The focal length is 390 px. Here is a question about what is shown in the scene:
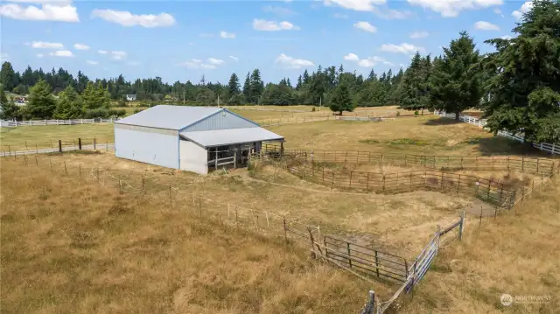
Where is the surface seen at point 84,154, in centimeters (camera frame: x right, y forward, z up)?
(-1907, 3825, 26)

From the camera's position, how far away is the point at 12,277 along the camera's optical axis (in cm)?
1271

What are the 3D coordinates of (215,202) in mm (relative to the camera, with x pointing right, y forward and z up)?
(-3820, 23297, -2702)

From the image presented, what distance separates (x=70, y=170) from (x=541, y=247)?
30617 millimetres

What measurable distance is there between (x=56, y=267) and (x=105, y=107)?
7187cm

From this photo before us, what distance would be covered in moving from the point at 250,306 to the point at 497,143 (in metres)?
38.3

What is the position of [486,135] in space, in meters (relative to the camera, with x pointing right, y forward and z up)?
(23.66, 45.03, 2.51)

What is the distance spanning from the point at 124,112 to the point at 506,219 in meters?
73.4

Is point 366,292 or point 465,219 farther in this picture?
point 465,219

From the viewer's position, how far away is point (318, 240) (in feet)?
51.4

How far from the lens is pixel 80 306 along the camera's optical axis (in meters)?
11.0

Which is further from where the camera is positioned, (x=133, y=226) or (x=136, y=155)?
(x=136, y=155)

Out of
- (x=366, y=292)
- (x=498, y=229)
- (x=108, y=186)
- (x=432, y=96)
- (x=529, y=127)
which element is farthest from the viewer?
(x=432, y=96)

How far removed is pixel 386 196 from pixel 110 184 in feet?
60.1

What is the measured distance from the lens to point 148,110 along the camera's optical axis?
41.7m

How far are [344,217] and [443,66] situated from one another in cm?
3936

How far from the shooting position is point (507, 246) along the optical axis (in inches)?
607

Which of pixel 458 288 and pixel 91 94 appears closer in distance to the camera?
pixel 458 288

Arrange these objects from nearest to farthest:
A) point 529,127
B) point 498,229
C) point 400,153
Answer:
1. point 498,229
2. point 529,127
3. point 400,153

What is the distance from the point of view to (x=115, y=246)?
50.9 ft

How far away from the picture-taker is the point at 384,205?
2306cm

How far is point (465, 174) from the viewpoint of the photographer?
28.8 m

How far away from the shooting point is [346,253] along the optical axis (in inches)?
589
